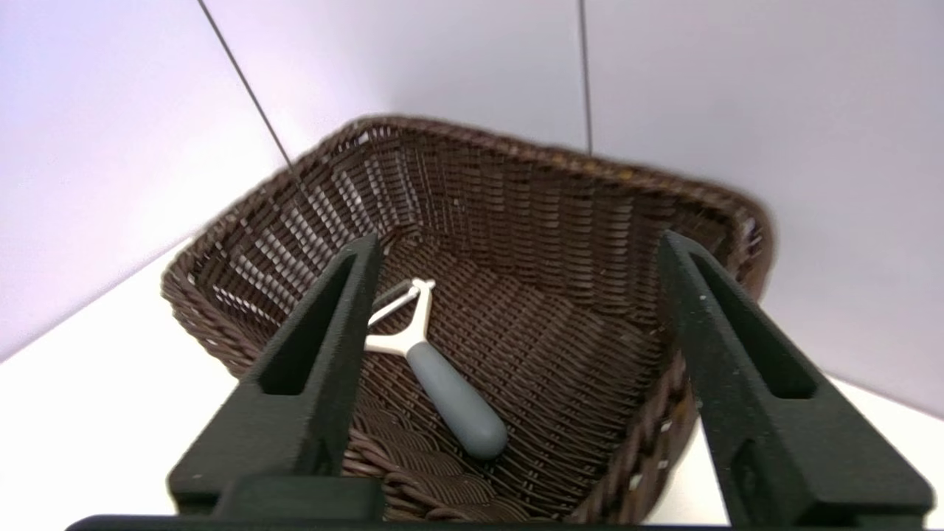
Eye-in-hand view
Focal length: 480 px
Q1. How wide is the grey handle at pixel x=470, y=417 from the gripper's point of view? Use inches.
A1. 0.9in.

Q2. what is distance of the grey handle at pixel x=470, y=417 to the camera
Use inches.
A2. 9.6in.

